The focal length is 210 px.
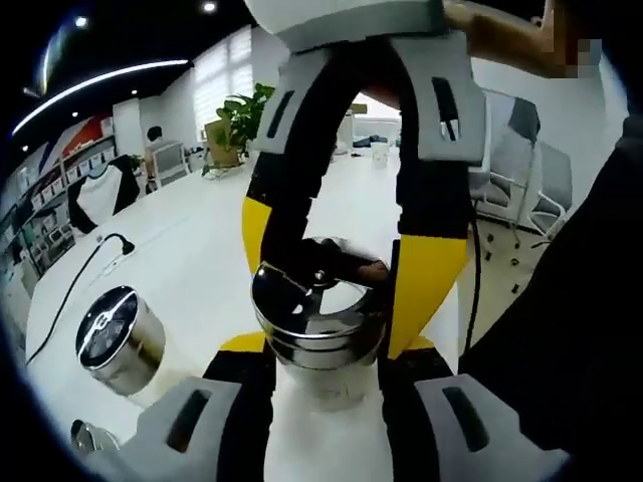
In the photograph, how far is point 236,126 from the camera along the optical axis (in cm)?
71.4

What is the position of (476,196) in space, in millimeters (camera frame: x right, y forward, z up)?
(1029, 1185, 296)

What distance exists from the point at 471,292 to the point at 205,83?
456.3 centimetres

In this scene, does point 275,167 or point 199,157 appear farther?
point 199,157

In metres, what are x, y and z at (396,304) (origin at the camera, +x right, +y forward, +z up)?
(0.021, 0.060, -0.020)

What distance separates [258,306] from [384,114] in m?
2.339

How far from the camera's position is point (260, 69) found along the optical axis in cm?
205.6

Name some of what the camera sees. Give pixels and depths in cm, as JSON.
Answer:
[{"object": "steel seasoning bottle", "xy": [319, 319], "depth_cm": 7.0}, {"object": "white table", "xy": [191, 271], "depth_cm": 26.5}]

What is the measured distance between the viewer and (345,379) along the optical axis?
8.6 cm

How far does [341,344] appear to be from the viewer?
68mm

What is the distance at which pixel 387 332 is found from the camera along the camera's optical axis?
67 millimetres

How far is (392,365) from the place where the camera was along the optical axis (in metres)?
0.074

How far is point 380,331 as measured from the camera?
7.5cm

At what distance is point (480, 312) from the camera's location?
38.24 inches

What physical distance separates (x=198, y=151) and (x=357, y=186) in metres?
3.145

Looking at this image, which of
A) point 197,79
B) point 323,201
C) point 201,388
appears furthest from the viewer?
point 197,79

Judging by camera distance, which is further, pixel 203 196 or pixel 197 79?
pixel 197 79

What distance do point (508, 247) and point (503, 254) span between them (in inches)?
6.95
